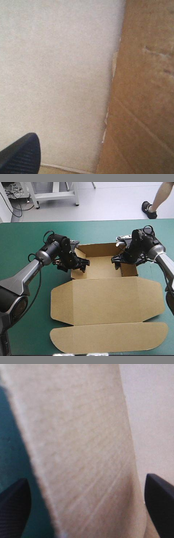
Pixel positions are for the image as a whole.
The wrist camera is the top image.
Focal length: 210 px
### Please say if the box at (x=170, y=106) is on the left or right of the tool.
right

